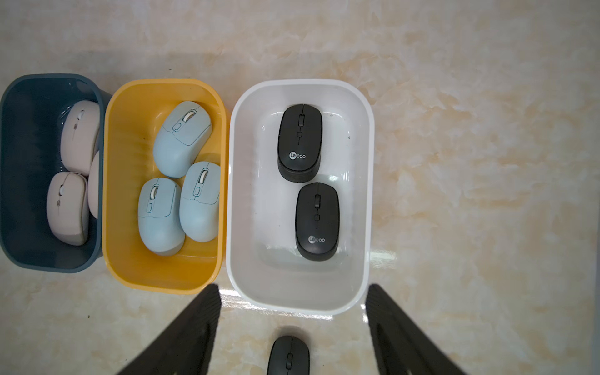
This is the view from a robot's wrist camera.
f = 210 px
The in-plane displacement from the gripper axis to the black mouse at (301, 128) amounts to 1 cm to the right and 2 cm up.
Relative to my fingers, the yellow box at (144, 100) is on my left.
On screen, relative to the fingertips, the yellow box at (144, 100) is higher.
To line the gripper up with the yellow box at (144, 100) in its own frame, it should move 21 cm to the left and 5 cm up.
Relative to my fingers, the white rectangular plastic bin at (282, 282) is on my left.
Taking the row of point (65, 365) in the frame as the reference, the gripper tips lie above it.
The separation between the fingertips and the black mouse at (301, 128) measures 21 cm.
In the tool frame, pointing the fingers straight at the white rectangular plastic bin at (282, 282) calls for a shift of 2 cm to the left and 16 cm down.
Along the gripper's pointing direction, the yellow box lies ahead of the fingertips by 24 cm.
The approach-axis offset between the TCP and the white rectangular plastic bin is 14 cm.
